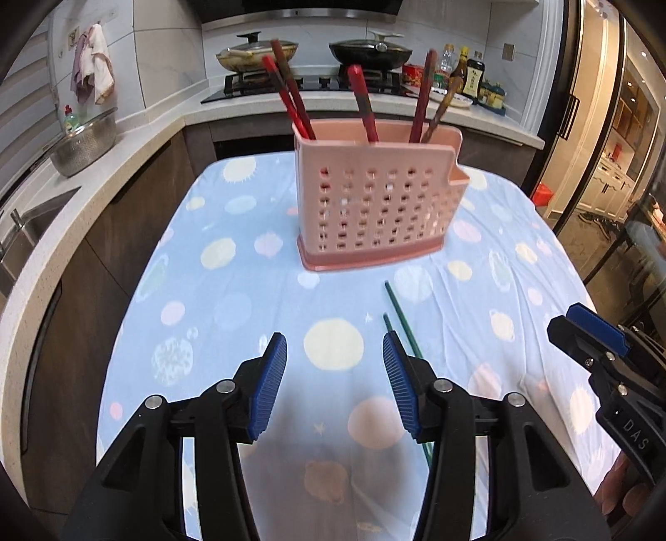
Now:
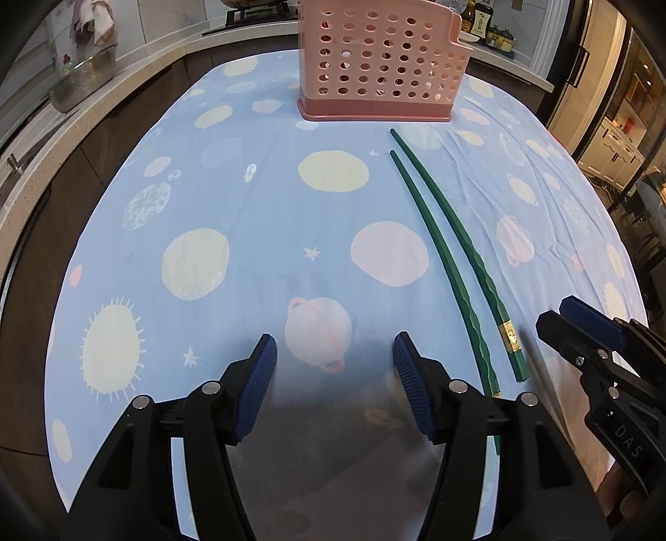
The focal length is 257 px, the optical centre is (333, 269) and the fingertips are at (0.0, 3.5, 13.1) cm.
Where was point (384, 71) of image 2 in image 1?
[381, 224]
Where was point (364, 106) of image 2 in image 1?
[361, 256]
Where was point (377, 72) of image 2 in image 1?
[374, 225]
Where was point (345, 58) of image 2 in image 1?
[343, 217]
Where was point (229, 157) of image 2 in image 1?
[240, 322]
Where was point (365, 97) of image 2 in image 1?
[363, 249]
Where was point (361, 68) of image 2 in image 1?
[359, 225]
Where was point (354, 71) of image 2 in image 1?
[351, 228]
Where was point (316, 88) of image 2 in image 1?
[316, 245]
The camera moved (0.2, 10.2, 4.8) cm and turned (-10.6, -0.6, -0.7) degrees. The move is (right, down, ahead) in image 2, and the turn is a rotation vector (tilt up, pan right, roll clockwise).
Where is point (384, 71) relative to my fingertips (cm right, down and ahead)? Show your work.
Match in image 1: (381, 224)
Lens distortion: too large to triangulate
Depth ≈ 18.9 cm
Right of the camera ≈ 5.0 cm
Down from the camera ≈ -19.1 cm
From the fingertips = (right, down, depth) − fingertips = (5.0, -19.1, 18.9) − (0.0, 3.5, 13.1) = (5.0, -22.6, 5.8) cm
Between the fingers? no
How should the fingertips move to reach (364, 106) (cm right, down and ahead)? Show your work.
Match in image 1: (361, 256)
Lens distortion: too large to triangulate
Depth ≈ 22.2 cm
Right of the camera ≈ 3.1 cm
Down from the camera ≈ -16.7 cm
From the fingertips = (right, down, depth) − fingertips = (3.1, -16.7, 22.2) − (0.0, 3.5, 13.1) = (3.1, -20.2, 9.1) cm
Between the fingers? no
